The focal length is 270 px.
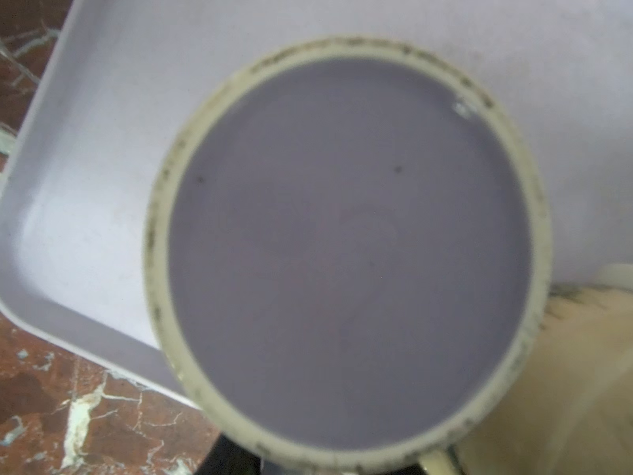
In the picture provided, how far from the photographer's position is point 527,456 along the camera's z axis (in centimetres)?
7.3

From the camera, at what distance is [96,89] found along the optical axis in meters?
0.121

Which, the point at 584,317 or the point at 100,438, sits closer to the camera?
the point at 584,317

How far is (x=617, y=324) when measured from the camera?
0.256 ft

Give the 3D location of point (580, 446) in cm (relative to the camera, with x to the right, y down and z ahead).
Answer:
(6.4, 4.7, 6.7)

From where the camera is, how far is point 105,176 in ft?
0.402

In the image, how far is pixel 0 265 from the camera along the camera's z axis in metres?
0.114

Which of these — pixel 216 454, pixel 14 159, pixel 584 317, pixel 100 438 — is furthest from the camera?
pixel 100 438

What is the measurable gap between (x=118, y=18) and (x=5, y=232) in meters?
0.105

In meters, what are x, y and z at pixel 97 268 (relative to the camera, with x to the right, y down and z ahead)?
(-0.106, 0.014, 0.124)

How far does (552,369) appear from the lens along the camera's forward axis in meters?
0.077

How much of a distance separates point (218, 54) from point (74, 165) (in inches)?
3.28

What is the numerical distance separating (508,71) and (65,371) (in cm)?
26.1

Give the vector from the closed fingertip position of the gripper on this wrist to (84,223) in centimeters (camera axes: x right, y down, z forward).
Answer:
(-10.6, -5.7, 2.9)

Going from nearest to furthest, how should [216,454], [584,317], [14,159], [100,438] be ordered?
1. [216,454]
2. [584,317]
3. [14,159]
4. [100,438]

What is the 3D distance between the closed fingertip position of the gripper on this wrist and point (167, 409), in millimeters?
87

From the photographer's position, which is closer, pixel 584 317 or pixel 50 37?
pixel 584 317

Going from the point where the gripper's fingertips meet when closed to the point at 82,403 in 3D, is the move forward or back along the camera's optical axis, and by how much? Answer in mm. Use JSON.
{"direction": "forward", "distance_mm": 35}

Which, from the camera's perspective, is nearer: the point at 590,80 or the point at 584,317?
the point at 584,317

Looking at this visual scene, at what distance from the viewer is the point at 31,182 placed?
116 millimetres

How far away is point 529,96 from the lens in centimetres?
13.9

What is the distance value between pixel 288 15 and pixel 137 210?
0.112m

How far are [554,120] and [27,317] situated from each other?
266 millimetres

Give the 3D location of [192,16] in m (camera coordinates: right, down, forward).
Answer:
(-0.058, -0.097, 0.123)

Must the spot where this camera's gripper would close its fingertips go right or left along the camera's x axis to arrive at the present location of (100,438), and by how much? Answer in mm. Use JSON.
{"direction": "left", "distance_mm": 105}

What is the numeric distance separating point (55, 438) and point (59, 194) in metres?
0.114

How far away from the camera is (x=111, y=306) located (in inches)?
4.94
